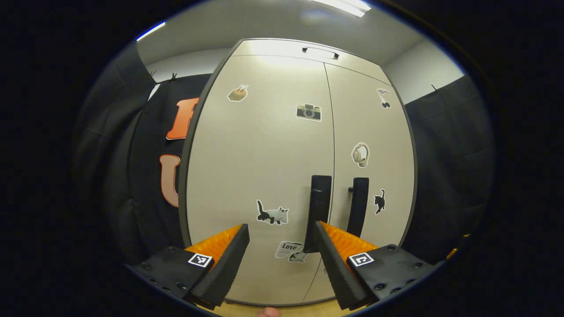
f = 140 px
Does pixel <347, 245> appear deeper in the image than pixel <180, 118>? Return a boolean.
false
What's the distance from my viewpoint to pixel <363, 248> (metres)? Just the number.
0.078
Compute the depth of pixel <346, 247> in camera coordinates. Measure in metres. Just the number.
0.085
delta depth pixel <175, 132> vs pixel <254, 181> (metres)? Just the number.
0.432
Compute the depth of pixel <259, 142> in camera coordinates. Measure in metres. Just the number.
0.263
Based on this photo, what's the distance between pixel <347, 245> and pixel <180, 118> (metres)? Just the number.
0.999
